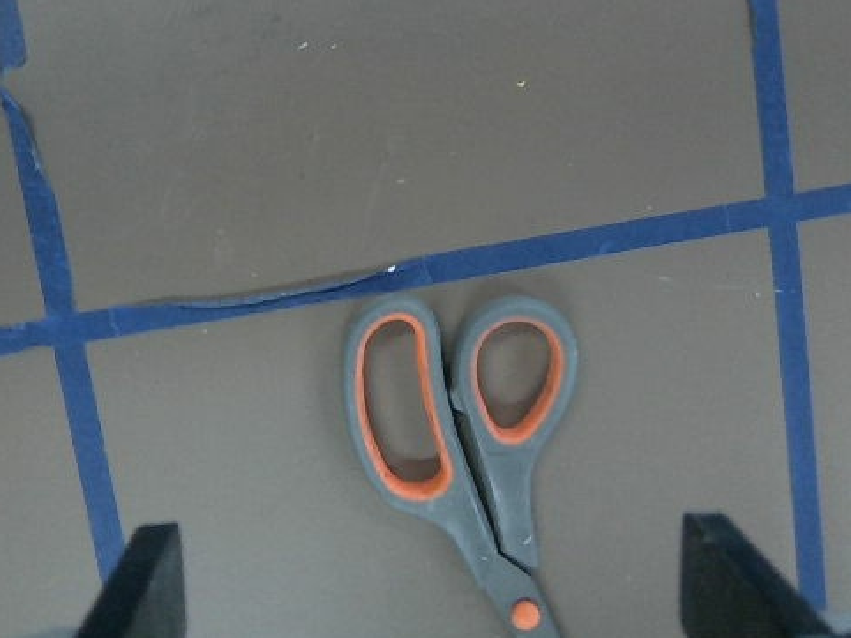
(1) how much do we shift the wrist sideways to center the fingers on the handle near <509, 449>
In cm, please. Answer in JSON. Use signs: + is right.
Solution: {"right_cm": 3.4}
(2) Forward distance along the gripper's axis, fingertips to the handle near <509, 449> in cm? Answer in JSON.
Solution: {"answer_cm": 10.8}
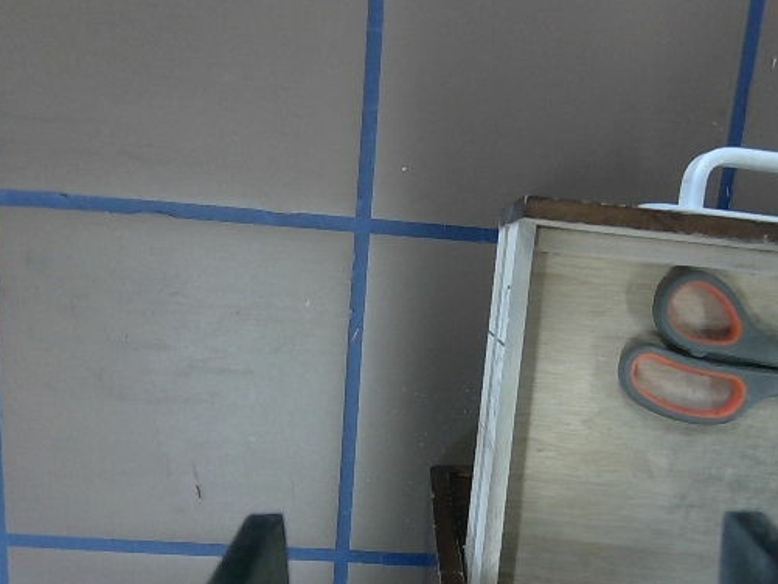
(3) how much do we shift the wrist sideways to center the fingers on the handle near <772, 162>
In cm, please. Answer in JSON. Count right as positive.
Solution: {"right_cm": 13.2}
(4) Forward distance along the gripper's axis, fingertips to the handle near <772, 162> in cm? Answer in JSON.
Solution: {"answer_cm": 20.0}
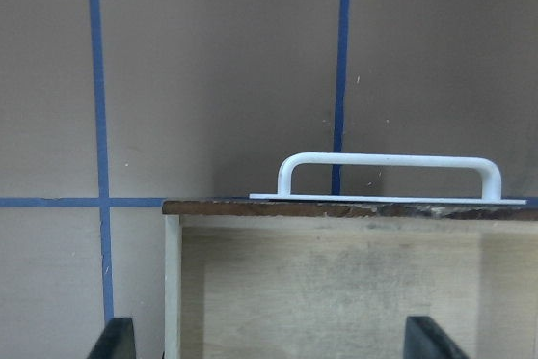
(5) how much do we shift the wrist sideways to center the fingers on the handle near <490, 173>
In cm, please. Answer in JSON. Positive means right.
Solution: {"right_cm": 17.1}
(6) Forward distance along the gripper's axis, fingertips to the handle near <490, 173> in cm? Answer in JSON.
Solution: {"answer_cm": 18.6}
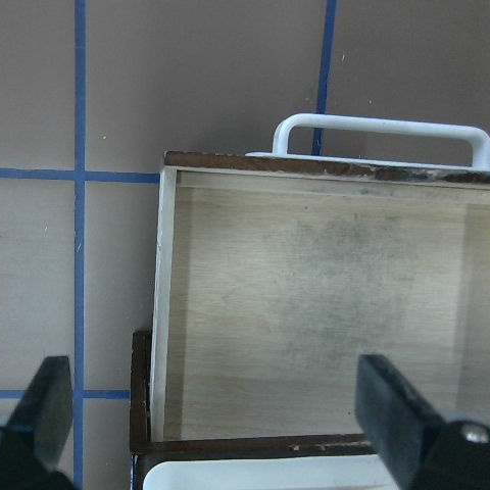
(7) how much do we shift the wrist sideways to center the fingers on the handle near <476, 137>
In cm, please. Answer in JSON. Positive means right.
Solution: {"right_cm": 20.2}
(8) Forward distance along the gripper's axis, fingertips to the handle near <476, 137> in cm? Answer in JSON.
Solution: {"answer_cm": 21.6}
